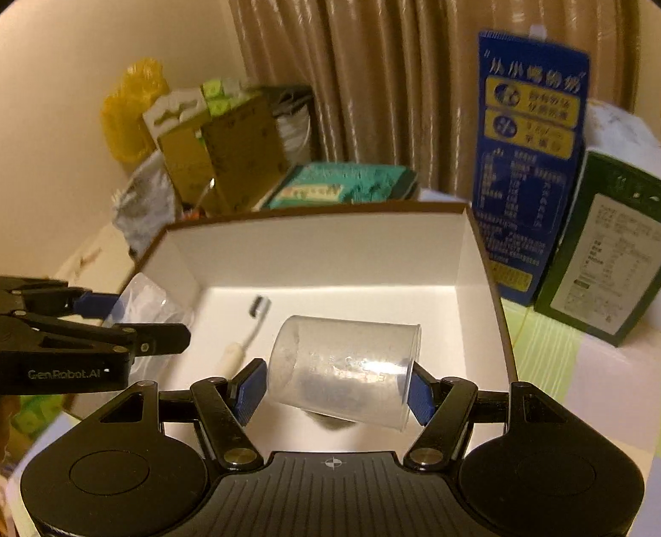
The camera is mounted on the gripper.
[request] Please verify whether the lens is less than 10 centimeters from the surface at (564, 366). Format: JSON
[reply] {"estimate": false}
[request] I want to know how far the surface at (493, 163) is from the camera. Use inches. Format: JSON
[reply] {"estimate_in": 9.4}
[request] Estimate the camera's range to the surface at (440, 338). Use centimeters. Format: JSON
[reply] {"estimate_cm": 30.6}
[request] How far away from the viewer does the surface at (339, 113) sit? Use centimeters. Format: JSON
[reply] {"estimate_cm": 136.8}
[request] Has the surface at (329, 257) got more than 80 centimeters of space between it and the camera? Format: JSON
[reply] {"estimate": false}
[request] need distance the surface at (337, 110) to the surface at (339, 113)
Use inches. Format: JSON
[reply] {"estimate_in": 0.7}
